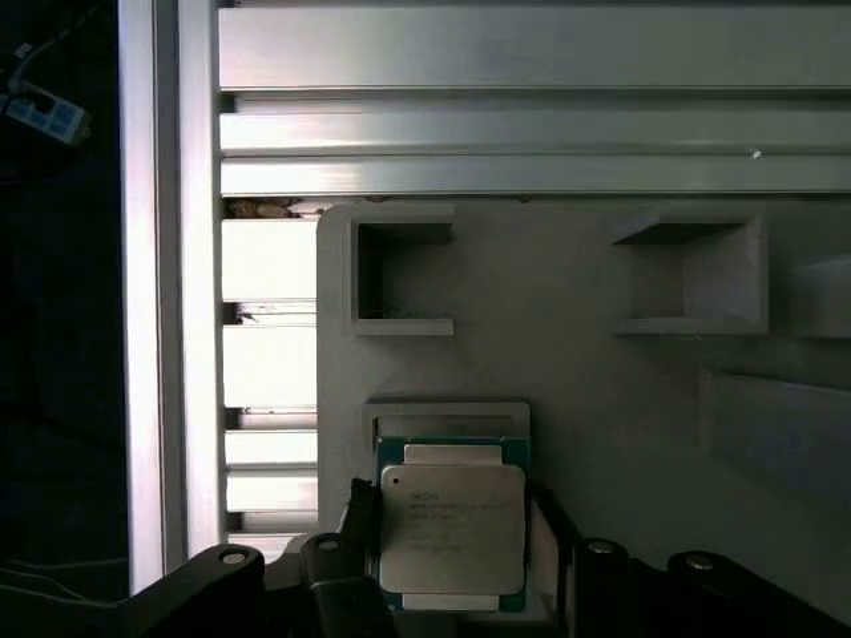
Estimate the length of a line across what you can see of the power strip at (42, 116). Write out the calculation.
True size ≈ 7.4 cm
Edge pixels: (36, 130), (53, 95)
Size in the image = sqrt((53 - 36)^2 + (130 - 95)^2) = 39 px
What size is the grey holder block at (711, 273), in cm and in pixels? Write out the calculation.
True size ≈ 4.6 cm
Edge pixels: (630, 273), (766, 273)
Size in the image = 766 - 630 = 136 px
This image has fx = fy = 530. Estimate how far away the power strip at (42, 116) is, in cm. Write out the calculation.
Distance from the camera = focal length * true size / size in the image = 530 * 7.4 / 39 = 100.6 cm
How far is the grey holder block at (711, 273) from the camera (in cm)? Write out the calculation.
Distance from the camera = focal length * true size / size in the image = 530 * 4.6 / 136 = 17.9 cm
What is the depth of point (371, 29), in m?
0.195
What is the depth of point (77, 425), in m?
1.016
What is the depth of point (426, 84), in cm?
19.5
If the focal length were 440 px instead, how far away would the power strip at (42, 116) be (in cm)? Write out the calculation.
Distance from the camera = focal length * true size / size in the image = 440 * 7.4 / 39 = 83.5 cm
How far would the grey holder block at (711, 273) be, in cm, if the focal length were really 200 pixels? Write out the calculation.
Distance from the camera = focal length * true size / size in the image = 200 * 4.6 / 136 = 6.8 cm
